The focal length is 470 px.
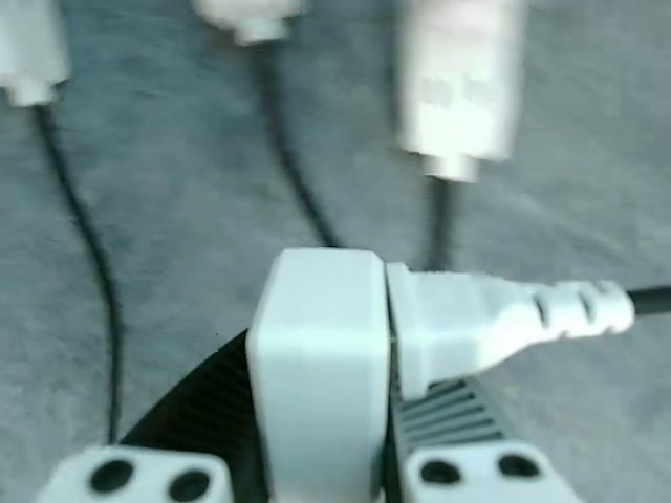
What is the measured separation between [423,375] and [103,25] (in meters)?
0.222

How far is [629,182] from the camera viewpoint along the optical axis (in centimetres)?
16.1

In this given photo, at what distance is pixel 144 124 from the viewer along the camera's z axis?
0.732 ft

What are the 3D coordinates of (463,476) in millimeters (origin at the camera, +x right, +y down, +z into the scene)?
(20, 35, 74)

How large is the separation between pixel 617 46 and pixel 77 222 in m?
0.249

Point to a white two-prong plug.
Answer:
[460, 327]

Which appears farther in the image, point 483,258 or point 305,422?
point 483,258

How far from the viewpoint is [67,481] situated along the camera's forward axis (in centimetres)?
7.3

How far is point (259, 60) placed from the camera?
199 mm

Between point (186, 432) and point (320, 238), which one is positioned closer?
point (186, 432)

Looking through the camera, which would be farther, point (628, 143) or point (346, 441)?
point (628, 143)

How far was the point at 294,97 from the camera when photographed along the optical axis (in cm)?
19.8

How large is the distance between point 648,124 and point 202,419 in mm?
161

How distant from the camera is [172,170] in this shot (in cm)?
22.3

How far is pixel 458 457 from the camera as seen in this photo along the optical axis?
0.250ft

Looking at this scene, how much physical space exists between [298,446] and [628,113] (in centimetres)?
14.8

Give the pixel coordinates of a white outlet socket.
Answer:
(458, 84)

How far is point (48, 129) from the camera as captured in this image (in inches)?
9.46

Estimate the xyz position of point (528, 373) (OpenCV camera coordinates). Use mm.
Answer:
(74, 47, 182)
